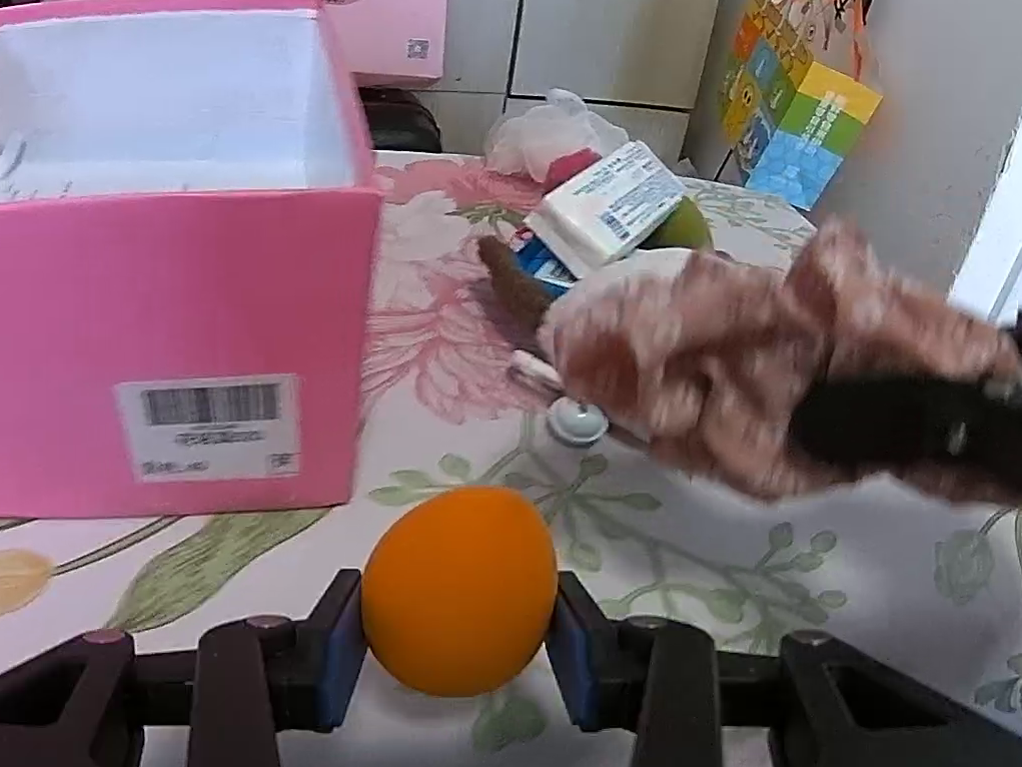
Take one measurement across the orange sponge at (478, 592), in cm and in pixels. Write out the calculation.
Real size: about 3.6 cm
Opposite edges: (361, 592), (558, 592)
Size in the image = 558 - 361 = 197 px
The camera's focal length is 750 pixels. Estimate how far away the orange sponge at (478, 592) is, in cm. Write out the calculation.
Depth = focal length * real size / size in the image = 750 * 3.6 / 197 = 13.7 cm
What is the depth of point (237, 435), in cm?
20.6
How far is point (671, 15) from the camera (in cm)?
105.4
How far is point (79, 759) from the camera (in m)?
0.062
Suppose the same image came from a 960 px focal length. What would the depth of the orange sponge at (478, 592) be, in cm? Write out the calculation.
Depth = focal length * real size / size in the image = 960 * 3.6 / 197 = 17.5 cm
